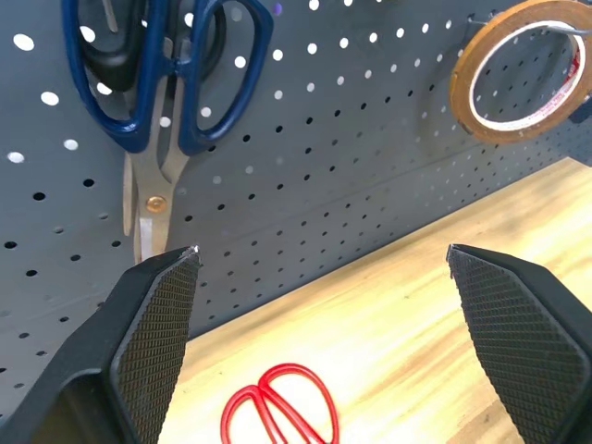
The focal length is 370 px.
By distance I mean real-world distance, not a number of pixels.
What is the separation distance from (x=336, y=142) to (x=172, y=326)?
0.22m

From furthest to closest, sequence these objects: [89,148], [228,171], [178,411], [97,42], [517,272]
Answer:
[178,411], [228,171], [89,148], [97,42], [517,272]

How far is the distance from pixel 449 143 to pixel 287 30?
0.729 feet

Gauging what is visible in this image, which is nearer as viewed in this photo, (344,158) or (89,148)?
(89,148)

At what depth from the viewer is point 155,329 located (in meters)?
0.07

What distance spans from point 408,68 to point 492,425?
0.899 ft

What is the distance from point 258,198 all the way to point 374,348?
16.8 cm

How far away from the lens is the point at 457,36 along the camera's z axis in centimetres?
26.9

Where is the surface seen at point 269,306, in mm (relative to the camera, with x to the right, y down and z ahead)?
(-26, 81, 354)

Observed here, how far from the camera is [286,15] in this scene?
19.1cm

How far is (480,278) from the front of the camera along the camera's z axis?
0.294 feet

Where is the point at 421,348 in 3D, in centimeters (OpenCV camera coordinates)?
(11.0, 11.0, 31.8)

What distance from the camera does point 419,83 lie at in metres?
0.28

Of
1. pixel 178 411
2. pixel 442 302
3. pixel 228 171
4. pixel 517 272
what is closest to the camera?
pixel 517 272

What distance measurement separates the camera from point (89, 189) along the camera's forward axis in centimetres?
19.8

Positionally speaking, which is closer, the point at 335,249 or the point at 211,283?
the point at 211,283

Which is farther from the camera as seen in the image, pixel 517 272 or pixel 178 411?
pixel 178 411

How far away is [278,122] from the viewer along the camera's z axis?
23.7 centimetres

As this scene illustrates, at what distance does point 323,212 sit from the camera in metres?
0.33

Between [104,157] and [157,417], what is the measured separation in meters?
0.16

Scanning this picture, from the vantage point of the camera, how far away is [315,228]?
336 mm

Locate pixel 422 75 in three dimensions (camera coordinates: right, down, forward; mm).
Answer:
(96, -113, 277)

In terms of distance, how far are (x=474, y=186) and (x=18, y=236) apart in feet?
1.47
